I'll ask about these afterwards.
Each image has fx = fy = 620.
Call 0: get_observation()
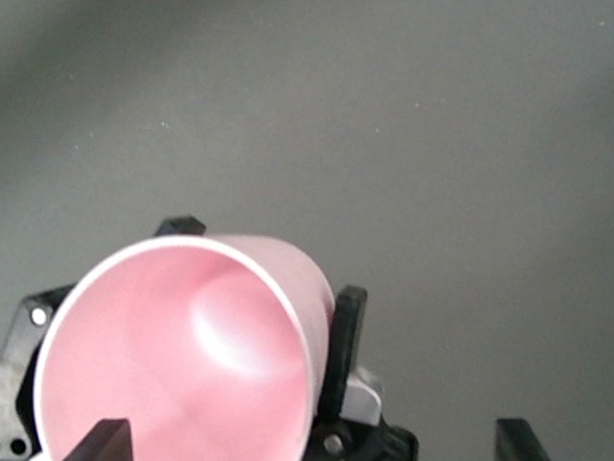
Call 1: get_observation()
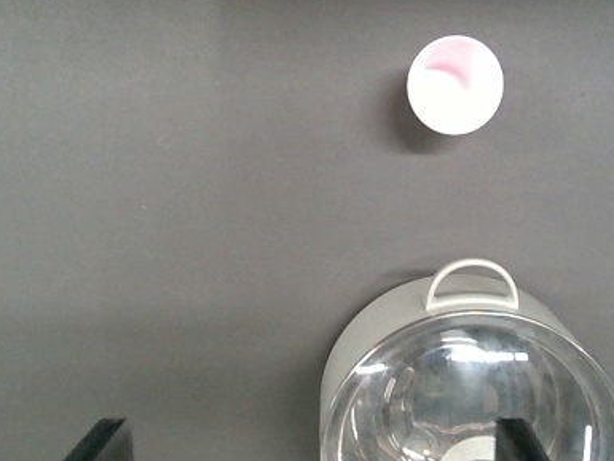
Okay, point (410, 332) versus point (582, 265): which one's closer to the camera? point (410, 332)
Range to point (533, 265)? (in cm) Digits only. 57.9
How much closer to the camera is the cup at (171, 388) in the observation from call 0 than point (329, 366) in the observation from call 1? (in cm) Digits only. 32.8
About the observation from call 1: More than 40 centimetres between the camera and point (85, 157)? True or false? True.
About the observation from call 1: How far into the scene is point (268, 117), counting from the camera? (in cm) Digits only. 57.3
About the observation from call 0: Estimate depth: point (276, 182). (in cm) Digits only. 59.3
